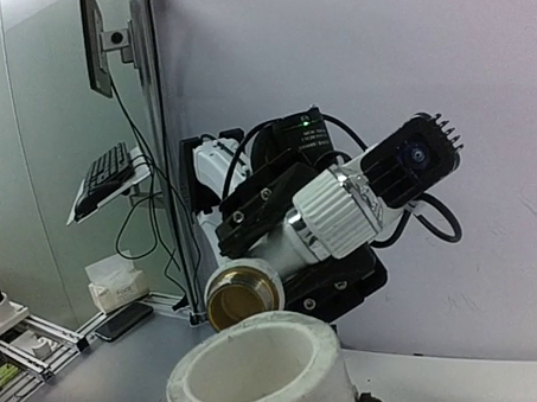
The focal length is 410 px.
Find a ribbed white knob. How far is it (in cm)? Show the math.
Position in the image: (333, 217)
Edge pixels: (312, 231), (353, 201)
Apparent size = sqrt((353 - 312)^2 + (231 - 201)^2) = 51 px
Actual size: about 2.1 cm
Depth = focal length * actual size / apparent size = 410 * 2.1 / 51 = 16.9 cm
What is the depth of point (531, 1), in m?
0.460
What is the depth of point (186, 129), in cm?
75.6
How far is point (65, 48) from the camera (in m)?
1.243
